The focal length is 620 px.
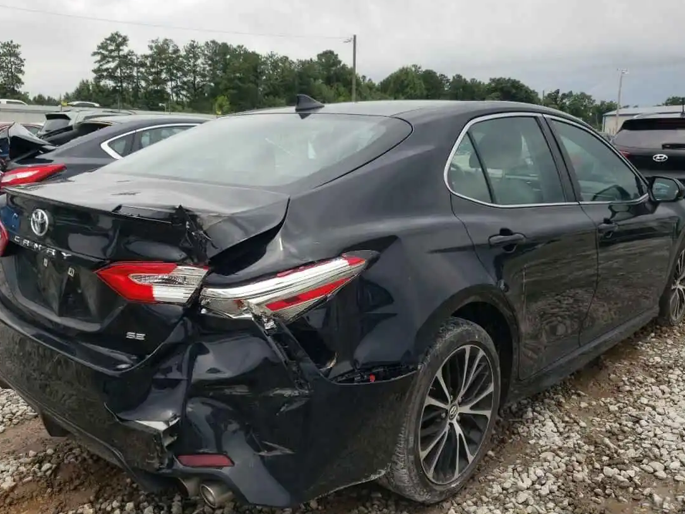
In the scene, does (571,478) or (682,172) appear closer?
(571,478)

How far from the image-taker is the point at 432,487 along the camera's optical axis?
94.3 inches

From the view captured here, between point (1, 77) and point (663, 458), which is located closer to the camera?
point (663, 458)

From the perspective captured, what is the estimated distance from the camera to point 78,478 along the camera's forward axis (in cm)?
262

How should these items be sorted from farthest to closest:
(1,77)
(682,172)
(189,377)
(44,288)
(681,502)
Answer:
(1,77), (682,172), (681,502), (44,288), (189,377)

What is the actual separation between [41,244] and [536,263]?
201cm

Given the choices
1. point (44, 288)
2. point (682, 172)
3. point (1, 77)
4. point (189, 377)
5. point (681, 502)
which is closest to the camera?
point (189, 377)

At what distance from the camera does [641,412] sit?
3.39 meters

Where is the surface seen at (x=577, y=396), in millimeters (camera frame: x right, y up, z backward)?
(1343, -796, -3577)

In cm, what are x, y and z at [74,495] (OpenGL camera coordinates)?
(-109, -97, -251)

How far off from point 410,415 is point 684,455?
1620mm

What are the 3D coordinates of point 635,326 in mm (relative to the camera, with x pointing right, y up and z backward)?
(1840, -439, -3937)

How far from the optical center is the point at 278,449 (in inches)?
72.9

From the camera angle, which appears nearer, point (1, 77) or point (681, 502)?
point (681, 502)

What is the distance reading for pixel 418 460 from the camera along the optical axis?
2.29 m

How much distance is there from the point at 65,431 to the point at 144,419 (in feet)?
2.19

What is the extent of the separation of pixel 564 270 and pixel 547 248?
0.21 m

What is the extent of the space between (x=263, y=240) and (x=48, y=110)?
38.1 meters

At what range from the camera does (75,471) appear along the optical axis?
267 centimetres

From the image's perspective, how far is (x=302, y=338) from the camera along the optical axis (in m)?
1.85

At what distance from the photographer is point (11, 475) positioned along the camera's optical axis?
2.63 meters

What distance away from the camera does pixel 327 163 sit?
7.66ft

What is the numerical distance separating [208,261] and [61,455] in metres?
1.58
